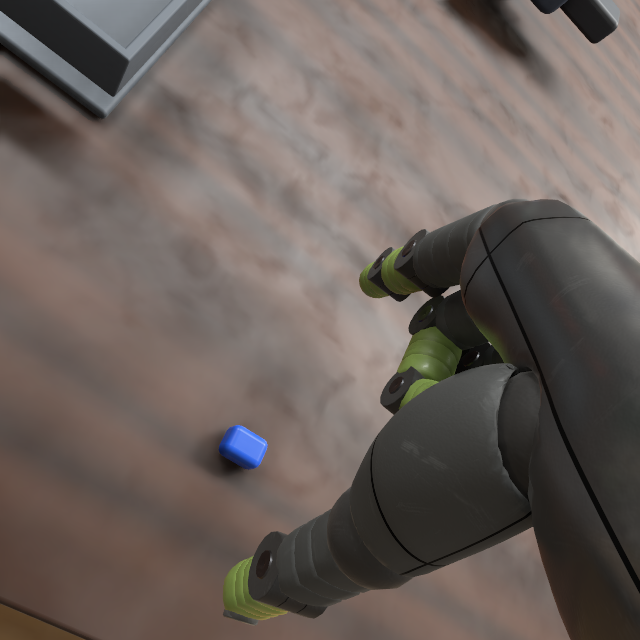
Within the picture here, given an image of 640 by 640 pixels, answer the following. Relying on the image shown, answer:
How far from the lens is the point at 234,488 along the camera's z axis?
21.7 centimetres

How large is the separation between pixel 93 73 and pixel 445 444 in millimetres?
189

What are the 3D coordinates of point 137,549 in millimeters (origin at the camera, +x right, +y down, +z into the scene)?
(-60, 76, 193)

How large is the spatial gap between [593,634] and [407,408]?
46 mm

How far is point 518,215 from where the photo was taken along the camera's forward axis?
0.410 ft

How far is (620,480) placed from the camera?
0.073 meters

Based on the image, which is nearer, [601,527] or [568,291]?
[601,527]

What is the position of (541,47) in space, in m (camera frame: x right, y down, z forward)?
(0.173, -0.213, 0.454)

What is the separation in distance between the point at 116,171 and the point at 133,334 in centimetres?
6.6

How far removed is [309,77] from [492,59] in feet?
0.573

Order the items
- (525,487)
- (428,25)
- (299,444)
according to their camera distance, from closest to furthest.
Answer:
(525,487) → (299,444) → (428,25)

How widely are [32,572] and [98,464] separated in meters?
0.036

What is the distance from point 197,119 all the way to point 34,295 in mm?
108

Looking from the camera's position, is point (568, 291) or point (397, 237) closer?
point (568, 291)

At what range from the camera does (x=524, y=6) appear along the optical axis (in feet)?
1.505

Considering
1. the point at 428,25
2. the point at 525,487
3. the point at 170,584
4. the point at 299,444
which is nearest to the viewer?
the point at 525,487

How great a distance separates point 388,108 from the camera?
330 millimetres

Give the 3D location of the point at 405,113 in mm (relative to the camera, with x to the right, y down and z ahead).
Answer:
(50, -120, 337)

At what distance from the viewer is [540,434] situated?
87 millimetres

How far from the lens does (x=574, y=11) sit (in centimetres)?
41.7

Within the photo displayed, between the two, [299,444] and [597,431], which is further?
[299,444]

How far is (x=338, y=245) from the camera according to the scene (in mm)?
280

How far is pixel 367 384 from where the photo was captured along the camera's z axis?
0.265 meters
